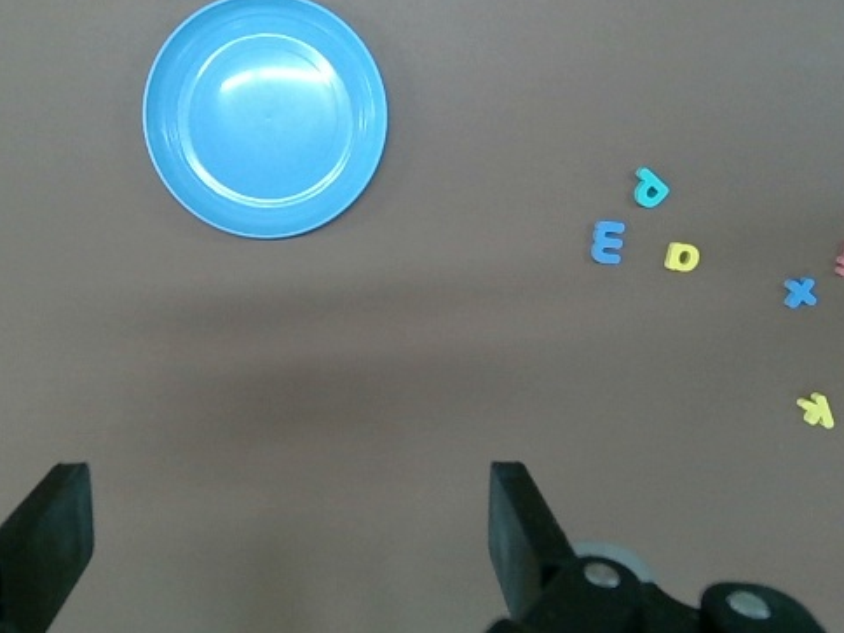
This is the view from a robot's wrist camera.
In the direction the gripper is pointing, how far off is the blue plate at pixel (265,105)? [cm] About 40.9 cm.
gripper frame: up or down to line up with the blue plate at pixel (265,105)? It's up in the gripper's frame.
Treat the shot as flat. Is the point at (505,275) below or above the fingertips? The point at (505,275) appears above the fingertips in the shot.
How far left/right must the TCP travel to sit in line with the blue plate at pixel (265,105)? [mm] Estimate: 48 mm left.
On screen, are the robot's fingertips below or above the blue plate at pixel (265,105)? The robot's fingertips appear below the blue plate at pixel (265,105) in the shot.
